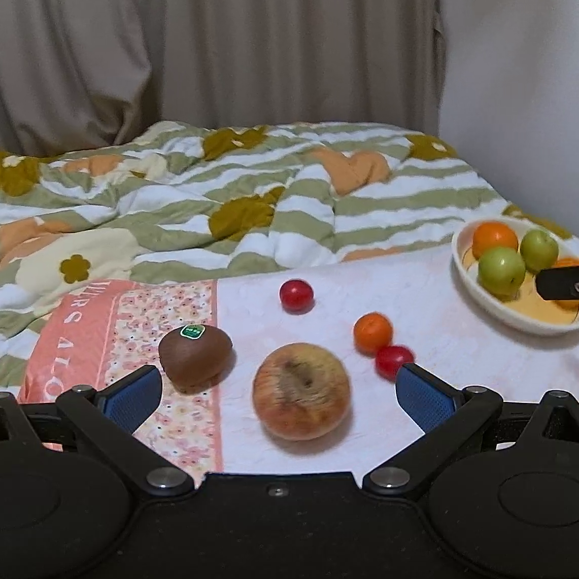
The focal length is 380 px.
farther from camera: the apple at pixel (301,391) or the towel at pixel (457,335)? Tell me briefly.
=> My answer is the towel.
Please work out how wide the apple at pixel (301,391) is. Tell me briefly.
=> Looks like 69 mm.
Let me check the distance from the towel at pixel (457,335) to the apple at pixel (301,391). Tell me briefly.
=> Somewhere around 189 mm.
